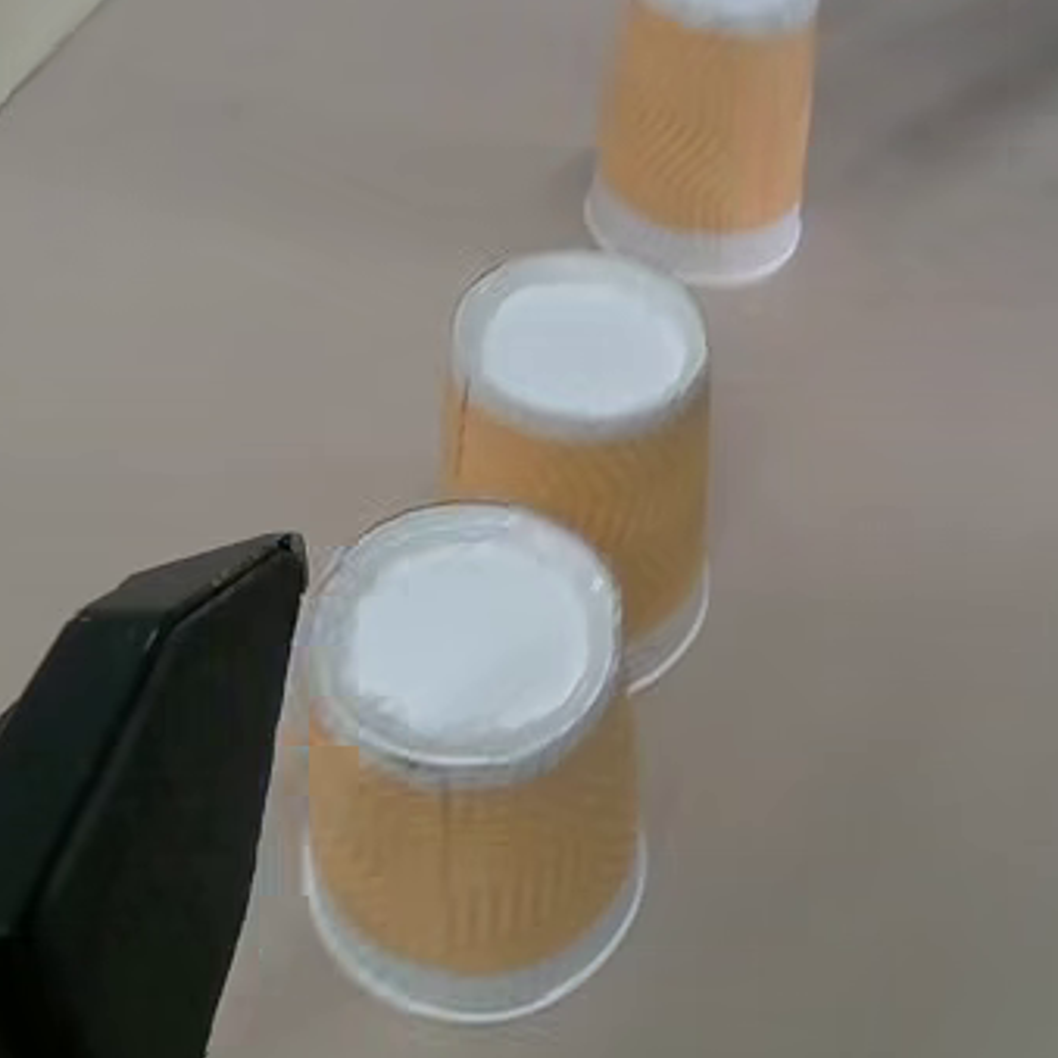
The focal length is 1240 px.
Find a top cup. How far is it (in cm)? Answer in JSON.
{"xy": [694, 198], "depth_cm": 36.4}
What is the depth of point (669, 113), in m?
0.35
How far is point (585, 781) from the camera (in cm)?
20.0
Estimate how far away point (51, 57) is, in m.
0.44
